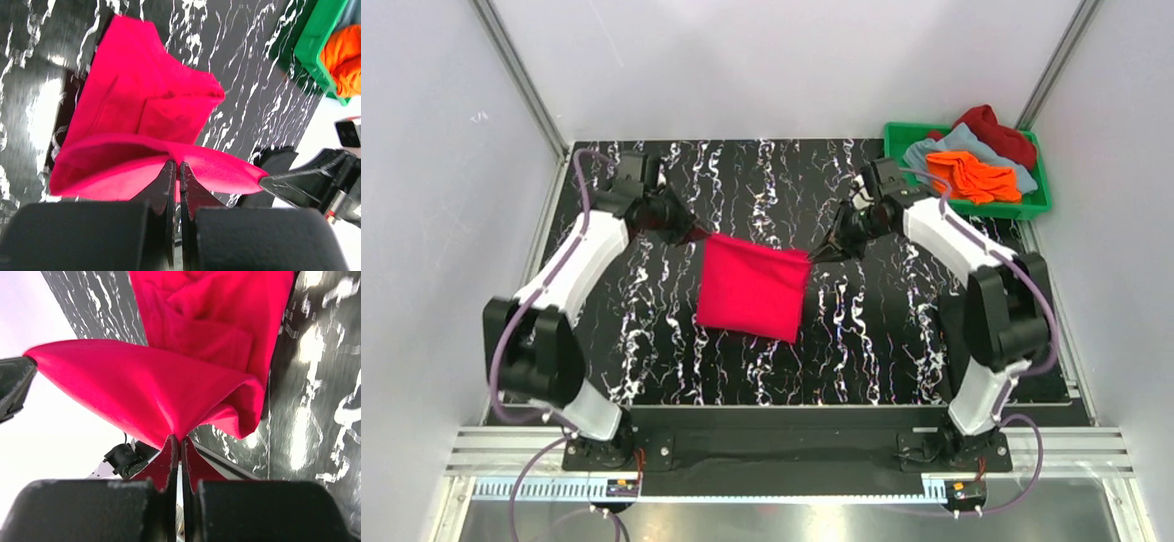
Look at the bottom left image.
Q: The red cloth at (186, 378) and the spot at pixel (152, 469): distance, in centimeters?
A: Roughly 11.0 cm
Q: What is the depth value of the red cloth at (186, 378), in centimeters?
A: Roughly 18.4 cm
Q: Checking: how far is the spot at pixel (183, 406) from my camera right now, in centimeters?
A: Roughly 15.8 cm
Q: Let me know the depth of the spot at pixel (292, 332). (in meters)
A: Roughly 0.191 m
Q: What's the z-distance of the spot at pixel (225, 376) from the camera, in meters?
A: Roughly 0.192 m
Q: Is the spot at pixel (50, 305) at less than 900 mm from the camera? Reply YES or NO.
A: YES
